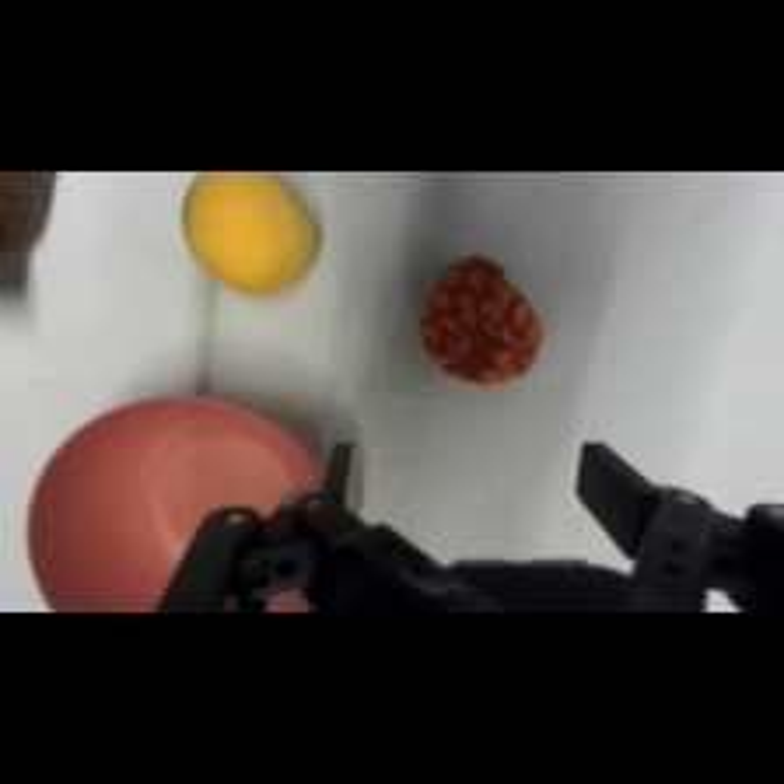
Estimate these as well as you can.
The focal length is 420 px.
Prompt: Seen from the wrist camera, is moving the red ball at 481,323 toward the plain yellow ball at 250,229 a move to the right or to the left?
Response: Left.

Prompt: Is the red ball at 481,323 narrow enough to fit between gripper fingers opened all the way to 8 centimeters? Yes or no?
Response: Yes.

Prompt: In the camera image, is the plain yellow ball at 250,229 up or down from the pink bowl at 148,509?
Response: Up.

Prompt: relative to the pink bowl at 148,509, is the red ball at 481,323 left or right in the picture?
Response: Right.

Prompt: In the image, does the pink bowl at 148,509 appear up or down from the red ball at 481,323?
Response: Down.

